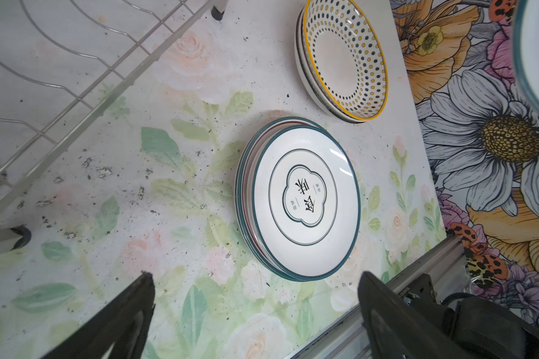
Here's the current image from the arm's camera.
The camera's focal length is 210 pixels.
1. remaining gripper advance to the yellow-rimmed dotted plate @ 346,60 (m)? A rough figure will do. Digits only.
0.35
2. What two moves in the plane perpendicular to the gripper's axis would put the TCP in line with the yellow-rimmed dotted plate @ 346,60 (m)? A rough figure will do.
right: 0.16 / up: 0.08
